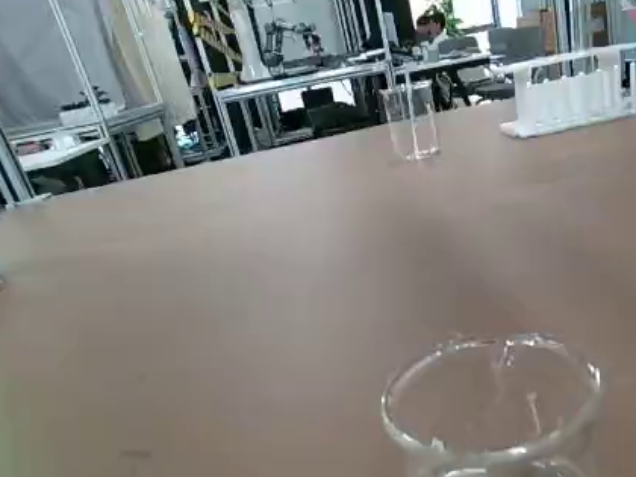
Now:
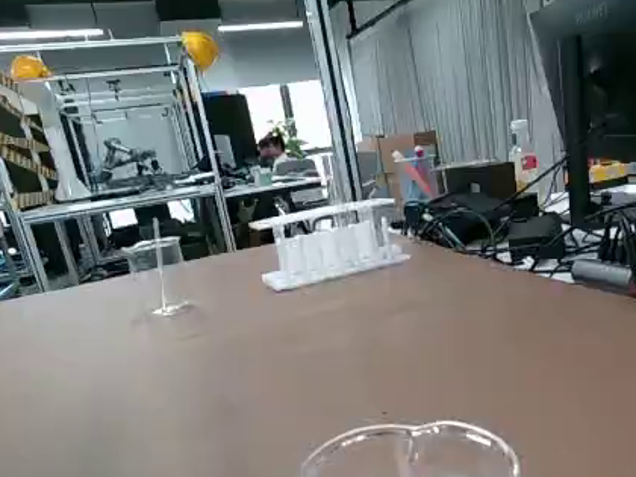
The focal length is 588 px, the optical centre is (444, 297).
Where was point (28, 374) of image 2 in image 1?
[319, 201]
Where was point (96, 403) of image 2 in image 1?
[405, 219]
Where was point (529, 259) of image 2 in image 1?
out of view
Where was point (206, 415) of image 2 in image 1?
[528, 228]
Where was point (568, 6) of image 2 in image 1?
out of view
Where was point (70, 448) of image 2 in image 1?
[409, 249]
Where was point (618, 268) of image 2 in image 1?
out of view
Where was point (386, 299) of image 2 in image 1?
out of view
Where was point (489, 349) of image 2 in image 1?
out of view
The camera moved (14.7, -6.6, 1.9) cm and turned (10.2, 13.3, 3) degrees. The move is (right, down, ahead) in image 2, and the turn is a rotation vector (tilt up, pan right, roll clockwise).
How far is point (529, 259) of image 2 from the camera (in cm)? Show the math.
In image 1: out of view, so can't triangulate
Depth by eye ≈ 83.0 cm
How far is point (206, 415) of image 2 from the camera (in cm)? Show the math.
In image 1: (528, 228)
Lens distortion: small
With the camera's turn undone = (528, 228) rotated by (-10.2, -13.3, -3) degrees = (389, 333)
Disparity in x = 389 − 206 = 183 px
Pixels from centre = 389 − 444 = -55 px
Depth = (focal length × move right − pixels from centre × move ahead) ÷ disparity = (588 × 14.7 − (-55) × 1.9) ÷ 183 = (8643.6 − (-104.5)) ÷ 183 = 8748.1 ÷ 183 = 47.8 cm
